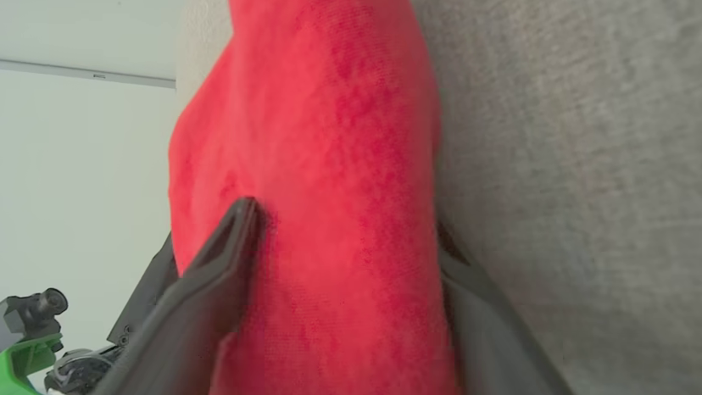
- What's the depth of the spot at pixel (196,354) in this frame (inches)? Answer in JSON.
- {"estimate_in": 2.8}
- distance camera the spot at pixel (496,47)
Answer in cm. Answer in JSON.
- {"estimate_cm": 8.4}
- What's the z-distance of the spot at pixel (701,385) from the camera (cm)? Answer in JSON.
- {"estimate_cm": 6.9}
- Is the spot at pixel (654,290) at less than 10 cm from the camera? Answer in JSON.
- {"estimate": true}
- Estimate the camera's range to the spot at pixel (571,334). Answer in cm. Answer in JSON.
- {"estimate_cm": 8.6}
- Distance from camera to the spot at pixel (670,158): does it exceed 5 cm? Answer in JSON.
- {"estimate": true}
